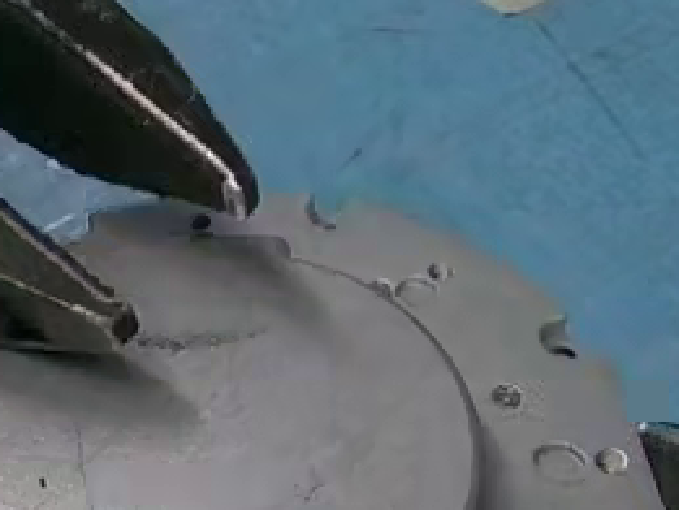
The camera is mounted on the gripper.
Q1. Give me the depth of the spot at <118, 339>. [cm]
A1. 9.4

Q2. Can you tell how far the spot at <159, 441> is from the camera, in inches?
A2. 3.6

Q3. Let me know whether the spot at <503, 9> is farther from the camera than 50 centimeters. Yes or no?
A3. No.

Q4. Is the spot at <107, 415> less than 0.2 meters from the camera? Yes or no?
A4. Yes.

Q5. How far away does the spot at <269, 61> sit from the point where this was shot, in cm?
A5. 21.5

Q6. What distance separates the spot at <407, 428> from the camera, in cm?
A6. 9.2

